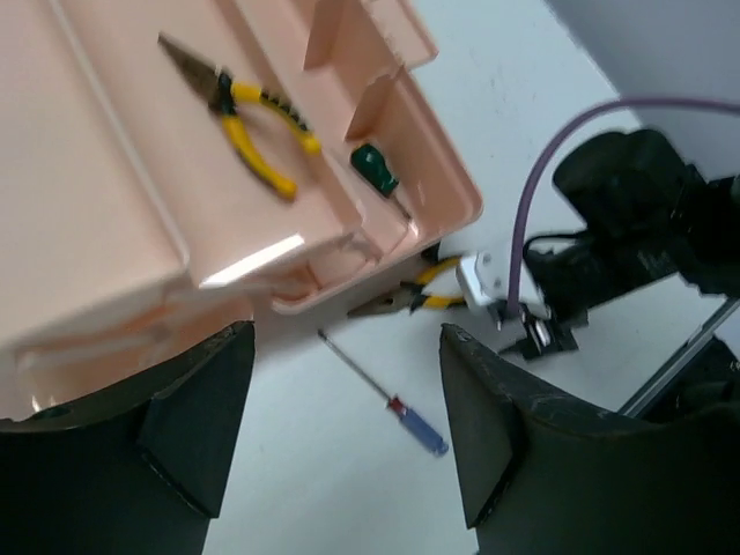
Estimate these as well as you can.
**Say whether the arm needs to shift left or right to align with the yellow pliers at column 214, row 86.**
left

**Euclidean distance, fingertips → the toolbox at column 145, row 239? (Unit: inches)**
about 6.1 inches

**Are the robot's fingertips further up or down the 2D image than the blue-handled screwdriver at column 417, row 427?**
up

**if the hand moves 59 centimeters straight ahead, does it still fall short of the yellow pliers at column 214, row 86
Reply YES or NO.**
NO

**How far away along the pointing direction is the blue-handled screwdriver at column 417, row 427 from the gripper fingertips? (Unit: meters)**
about 0.090 meters

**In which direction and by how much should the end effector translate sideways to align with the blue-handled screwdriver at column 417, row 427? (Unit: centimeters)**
6.0 centimeters right

